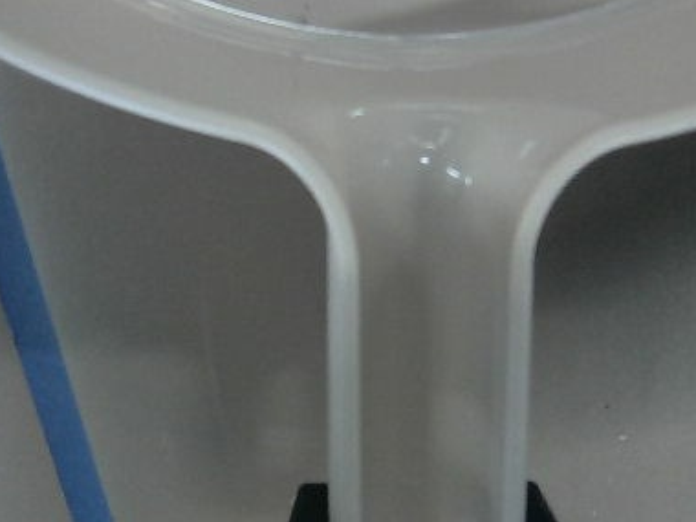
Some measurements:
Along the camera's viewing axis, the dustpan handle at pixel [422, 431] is 0.156 m out.
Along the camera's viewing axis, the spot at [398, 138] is 0.155 m out.
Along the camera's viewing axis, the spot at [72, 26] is 0.152 m out.
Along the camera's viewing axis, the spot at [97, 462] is 0.216 m out.
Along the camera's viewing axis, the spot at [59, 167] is 0.195 m out.
